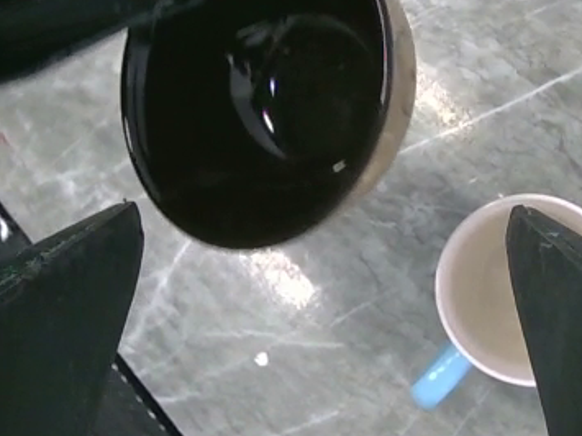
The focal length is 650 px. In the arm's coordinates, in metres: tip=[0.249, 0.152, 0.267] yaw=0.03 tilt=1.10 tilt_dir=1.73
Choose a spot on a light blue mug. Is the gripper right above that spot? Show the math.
Light blue mug: pixel (471, 286)
Going straight down, the gripper lands at: (446, 258)
Error right in the picture ≈ 0.022 m
Error up in the picture ≈ -0.016 m
Picture right, in the arm's axes = (cos(yaw), sin(yaw)) = (cos(0.03), sin(0.03)) = (1.000, 0.030)
Picture up, in the arm's axes = (-sin(yaw), cos(yaw)) = (-0.030, 1.000)
Move = error right × picture right + error up × picture up = 0.022 × (1.000, 0.030) + (-0.016) × (-0.030, 1.000) = (0.022, -0.015) m
Target = tip + move = (0.249, 0.152) + (0.022, -0.015) = (0.271, 0.137) m
Length of the move = √(0.022² + (-0.015)²) = 0.027 m
Lined up (within 0.02 m)? 0.027 ≥ 0.02, so no
